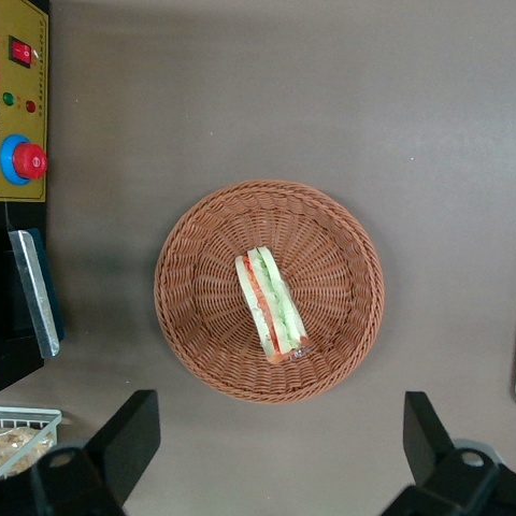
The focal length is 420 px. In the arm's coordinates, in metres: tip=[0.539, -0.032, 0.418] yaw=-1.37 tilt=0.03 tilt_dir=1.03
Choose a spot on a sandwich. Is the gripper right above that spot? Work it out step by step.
Sandwich: at (269, 303)
Where the gripper would land: (312, 260)
Offset right in the image ≈ -0.050 m
Offset up in the image ≈ -0.042 m
Image right, in the arm's axes = (cos(yaw), sin(yaw)) = (cos(-1.37), sin(-1.37)) = (0.199, -0.980)
Image up, in the arm's axes = (-sin(yaw), cos(yaw)) = (0.980, 0.199)
Move = offset right * image right + offset up * image up = -0.050 * (0.199, -0.980) + (-0.042) * (0.980, 0.199) = (-0.051, 0.041) m
Goal = tip + move = (0.539, -0.032) + (-0.051, 0.041) = (0.488, 0.009) m
Length of the move = sqrt((-0.051)^2 + 0.041^2) = 0.065 m
Lined up (within 0.02 m)? 0.065 >= 0.02, so no
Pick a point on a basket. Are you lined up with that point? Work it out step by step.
Basket: at (201, 344)
Where the gripper would land: (312, 260)
Offset right in the image ≈ -0.153 m
Offset up in the image ≈ -0.115 m
Image right, in the arm's axes = (cos(yaw), sin(yaw)) = (cos(-1.37), sin(-1.37)) = (0.199, -0.980)
Image up, in the arm's axes = (-sin(yaw), cos(yaw)) = (0.980, 0.199)
Move = offset right * image right + offset up * image up = -0.153 * (0.199, -0.980) + (-0.115) * (0.980, 0.199) = (-0.143, 0.127) m
Goal = tip + move = (0.539, -0.032) + (-0.143, 0.127) = (0.396, 0.095) m
Length of the move = sqrt((-0.143)^2 + 0.127^2) = 0.191 m
Lined up (within 0.02 m)? 0.191 >= 0.02, so no
